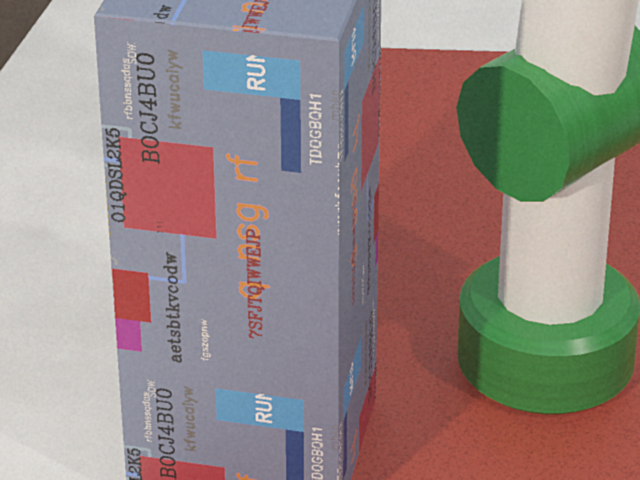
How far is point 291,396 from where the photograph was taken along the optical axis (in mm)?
761

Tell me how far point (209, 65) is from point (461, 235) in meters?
0.267

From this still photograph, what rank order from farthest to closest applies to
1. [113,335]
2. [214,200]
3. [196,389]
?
[113,335] → [196,389] → [214,200]

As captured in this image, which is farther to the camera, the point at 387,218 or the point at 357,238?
the point at 387,218

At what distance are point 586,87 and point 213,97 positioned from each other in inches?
5.66

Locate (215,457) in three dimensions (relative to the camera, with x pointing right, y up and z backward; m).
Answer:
(-0.037, -0.077, -0.784)

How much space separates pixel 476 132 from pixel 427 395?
0.114 meters

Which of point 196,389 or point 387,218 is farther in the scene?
point 387,218

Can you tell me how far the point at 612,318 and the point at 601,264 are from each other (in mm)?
22

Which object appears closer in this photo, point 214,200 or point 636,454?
point 214,200

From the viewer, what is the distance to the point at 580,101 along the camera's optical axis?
76.6 centimetres

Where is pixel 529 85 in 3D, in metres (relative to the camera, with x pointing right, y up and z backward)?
(0.072, 0.053, -0.763)

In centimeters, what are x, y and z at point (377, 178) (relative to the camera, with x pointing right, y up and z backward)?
(2.0, 2.2, -78.5)

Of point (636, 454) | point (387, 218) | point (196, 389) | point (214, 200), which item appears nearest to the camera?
point (214, 200)

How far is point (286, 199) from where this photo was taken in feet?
2.347

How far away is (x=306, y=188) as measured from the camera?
0.711m

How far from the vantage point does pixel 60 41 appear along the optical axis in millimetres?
1081

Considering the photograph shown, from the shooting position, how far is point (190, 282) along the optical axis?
2.436 ft

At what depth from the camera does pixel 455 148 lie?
994 mm

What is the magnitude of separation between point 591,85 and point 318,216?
117 millimetres

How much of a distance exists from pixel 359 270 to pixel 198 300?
0.198 feet

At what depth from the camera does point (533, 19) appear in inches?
29.94

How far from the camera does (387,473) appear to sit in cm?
81.1
